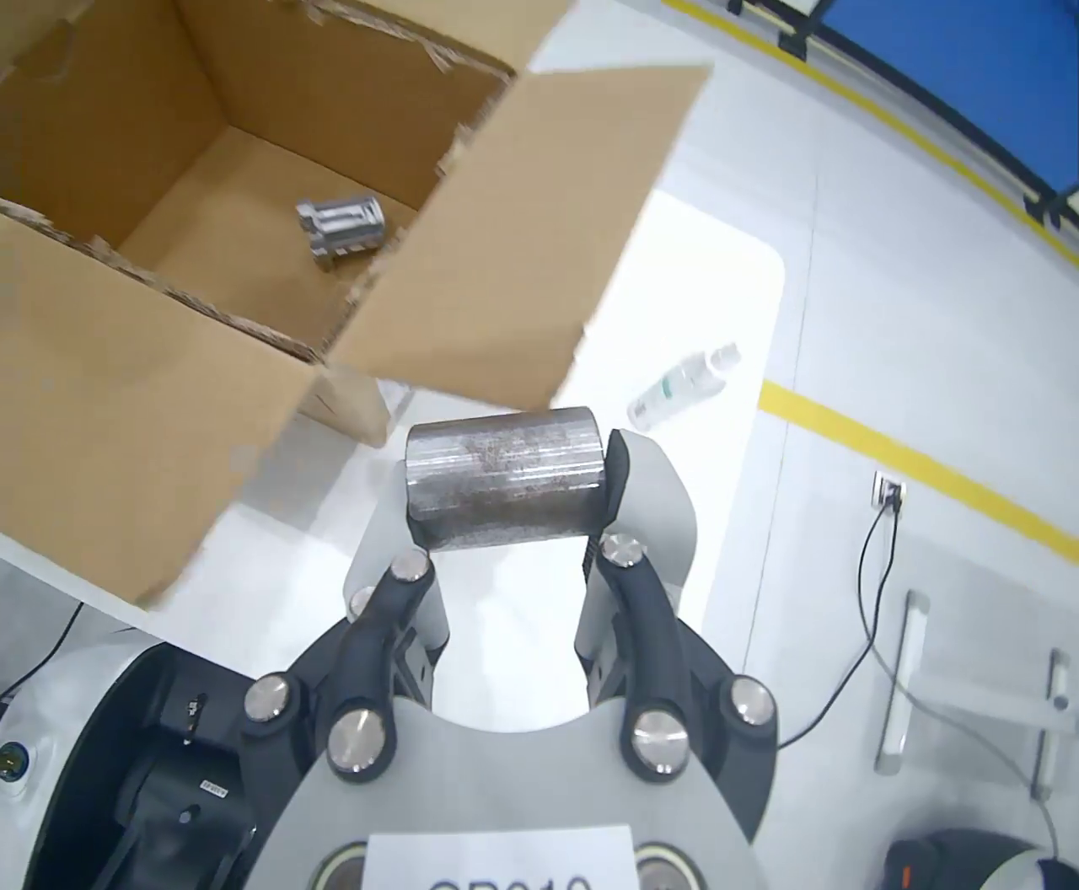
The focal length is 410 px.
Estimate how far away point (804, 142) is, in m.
1.425
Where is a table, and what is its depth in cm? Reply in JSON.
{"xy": [733, 276], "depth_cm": 45.0}
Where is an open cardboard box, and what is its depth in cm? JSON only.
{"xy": [126, 394], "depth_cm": 17.1}
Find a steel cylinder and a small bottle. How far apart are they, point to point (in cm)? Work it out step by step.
Steel cylinder: at (504, 464), depth ≈ 10.8 cm
Small bottle: at (684, 384), depth ≈ 30.7 cm
Offset in the image plane ≈ 13.6 cm
Depth offset = 30.7 - 10.8 = 19.9 cm
Straight-line distance = sqrt(offset in the image plane^2 + depth offset^2) = sqrt(13.6^2 + 19.9^2) = 24.1 cm
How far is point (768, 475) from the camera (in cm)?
106.1
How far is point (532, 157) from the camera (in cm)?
21.0
